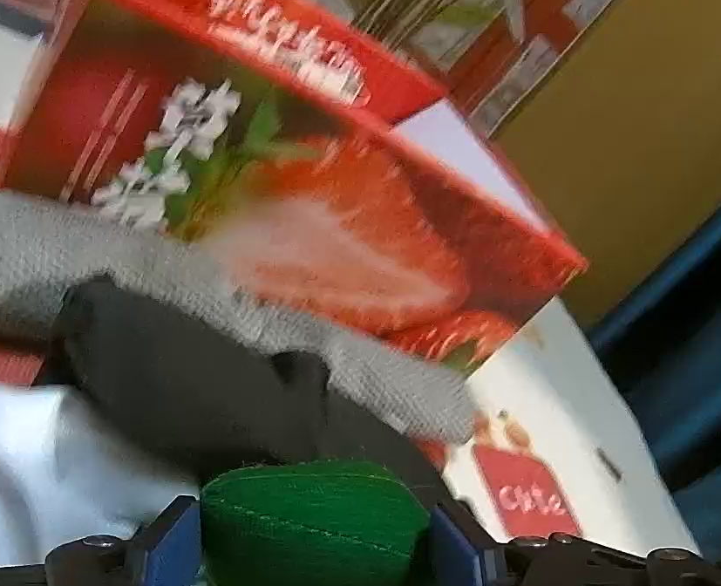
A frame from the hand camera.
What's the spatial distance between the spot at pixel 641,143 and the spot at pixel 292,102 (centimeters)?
66.7 centimeters
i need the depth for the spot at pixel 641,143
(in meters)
0.771 meters
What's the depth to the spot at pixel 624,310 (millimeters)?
808 millimeters
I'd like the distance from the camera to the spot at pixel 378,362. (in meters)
0.301 meters
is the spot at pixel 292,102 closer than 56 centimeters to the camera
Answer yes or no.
Yes
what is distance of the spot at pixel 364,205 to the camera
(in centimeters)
28.7 centimeters
